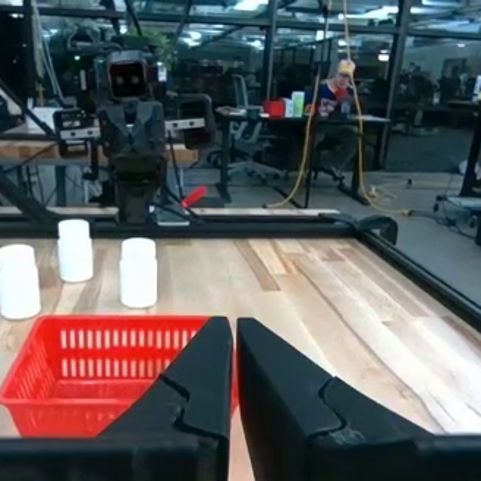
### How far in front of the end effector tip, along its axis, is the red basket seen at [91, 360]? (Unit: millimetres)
approx. 238 mm

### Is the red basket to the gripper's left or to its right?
left

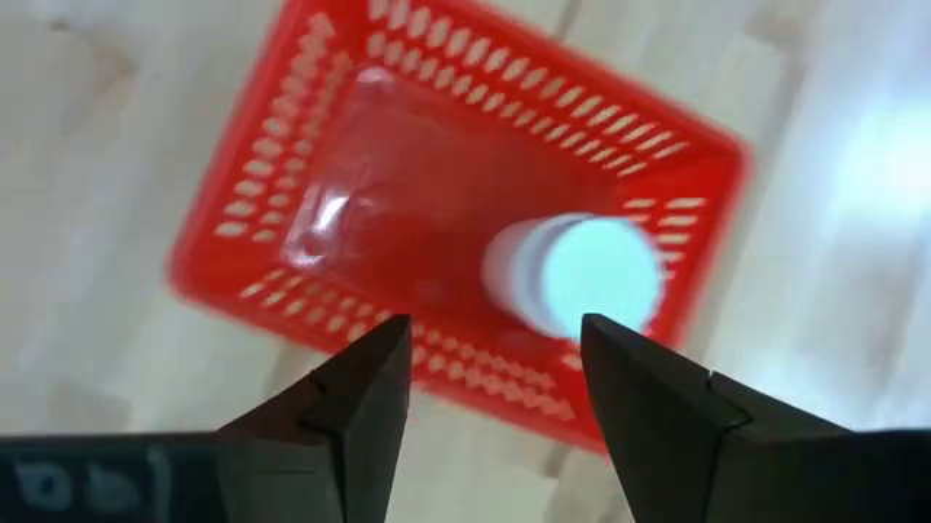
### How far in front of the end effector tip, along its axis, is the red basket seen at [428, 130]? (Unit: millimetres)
approx. 101 mm

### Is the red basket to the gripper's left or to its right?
left

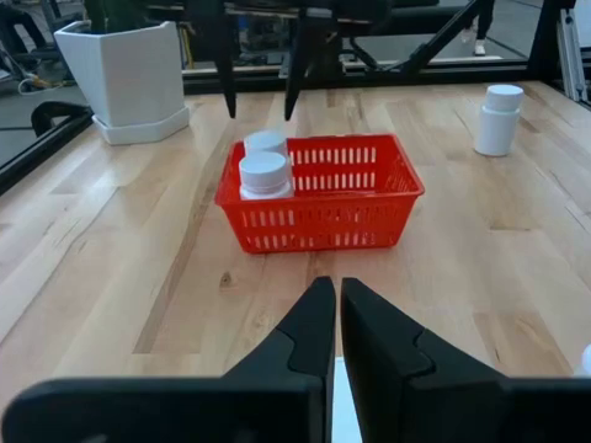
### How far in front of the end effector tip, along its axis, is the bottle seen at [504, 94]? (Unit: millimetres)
approx. 349 mm

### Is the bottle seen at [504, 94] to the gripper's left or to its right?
right

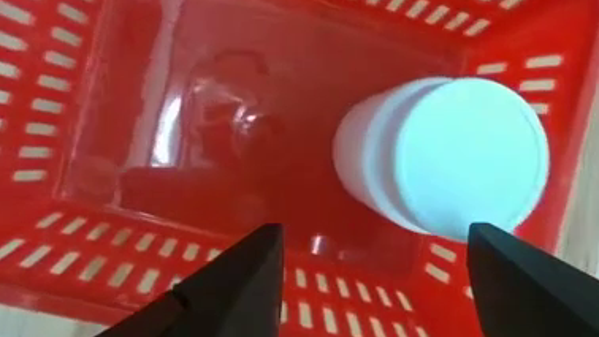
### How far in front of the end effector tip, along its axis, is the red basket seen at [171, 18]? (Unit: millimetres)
approx. 75 mm

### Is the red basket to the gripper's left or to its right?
left

